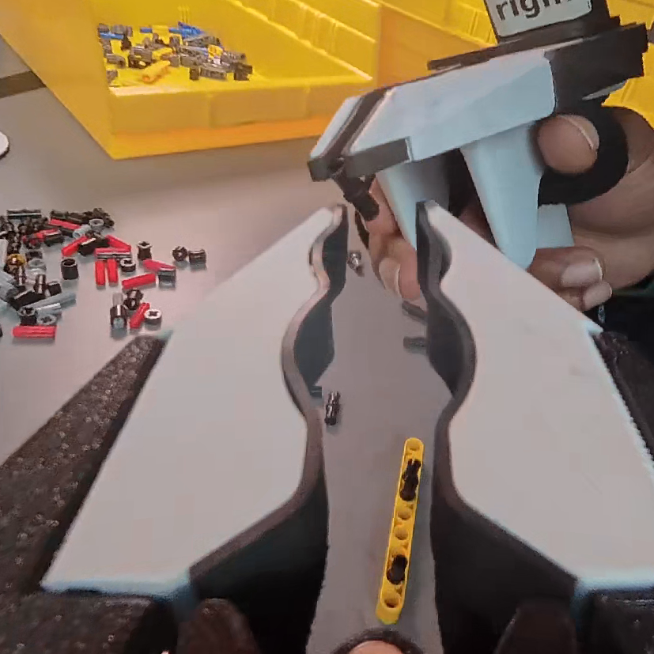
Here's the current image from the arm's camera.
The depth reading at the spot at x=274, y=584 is seven centimetres.
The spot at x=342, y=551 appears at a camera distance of twenty-two centimetres.
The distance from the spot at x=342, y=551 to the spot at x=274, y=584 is sixteen centimetres.
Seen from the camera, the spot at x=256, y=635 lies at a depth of six centimetres.
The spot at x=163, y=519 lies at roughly seven centimetres from the camera.
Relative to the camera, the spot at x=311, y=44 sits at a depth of fifty-two centimetres.
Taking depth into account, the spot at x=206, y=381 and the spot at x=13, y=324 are twenty-three centimetres apart.
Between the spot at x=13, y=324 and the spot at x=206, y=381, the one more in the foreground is the spot at x=206, y=381.
